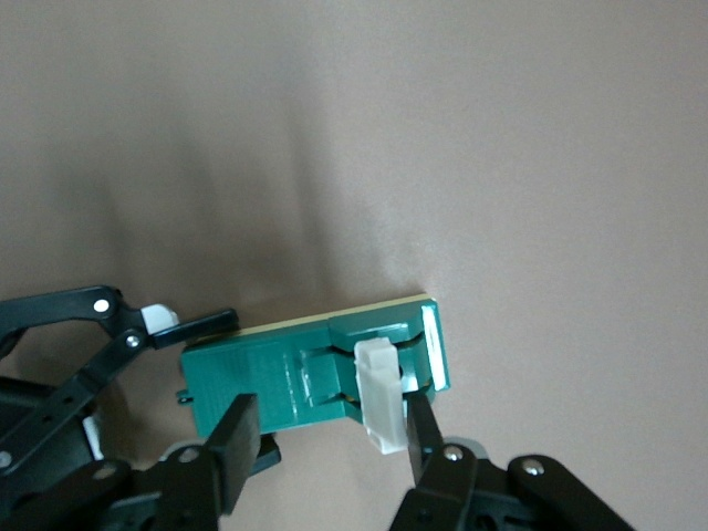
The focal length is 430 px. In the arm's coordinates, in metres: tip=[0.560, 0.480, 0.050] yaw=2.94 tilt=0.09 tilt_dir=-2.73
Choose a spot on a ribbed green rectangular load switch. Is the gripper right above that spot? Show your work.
Ribbed green rectangular load switch: at (295, 364)
Going straight down, the gripper lands at: (327, 394)
Offset right in the picture ~ -0.014 m
Offset up in the picture ~ 0.013 m
Picture right, in the arm's axes = (cos(yaw), sin(yaw)) = (cos(2.94), sin(2.94)) = (-0.980, 0.200)
Picture up, in the arm's axes = (-sin(yaw), cos(yaw)) = (-0.200, -0.980)
Move = offset right * picture right + offset up * picture up = -0.014 * (-0.980, 0.200) + 0.013 * (-0.200, -0.980) = (0.011, -0.016) m
Target = tip + move = (0.560, 0.480) + (0.011, -0.016) = (0.571, 0.464) m
Length of the move = sqrt(0.011**2 + (-0.016)**2) = 0.019 m
Lined up (within 0.02 m)? 0.019 < 0.02, so yes
